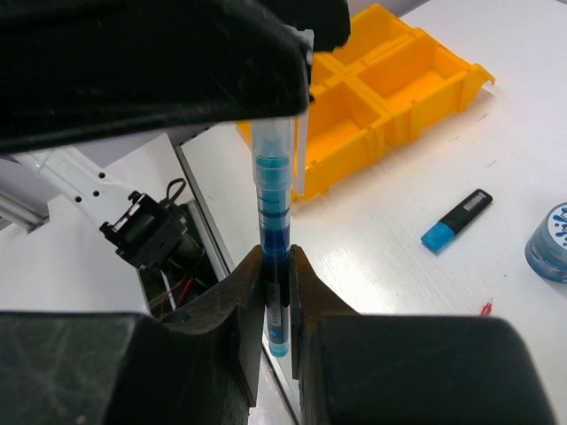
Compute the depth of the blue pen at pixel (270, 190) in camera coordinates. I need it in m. 0.097 m or so.
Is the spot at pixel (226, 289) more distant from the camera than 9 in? No
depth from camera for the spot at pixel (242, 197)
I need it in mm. It's about 562 mm away.
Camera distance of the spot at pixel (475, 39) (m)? It's about 0.602 m away.
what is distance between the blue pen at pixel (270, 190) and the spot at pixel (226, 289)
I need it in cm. Best guess: 3.0 cm.
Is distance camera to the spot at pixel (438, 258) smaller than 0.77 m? Yes
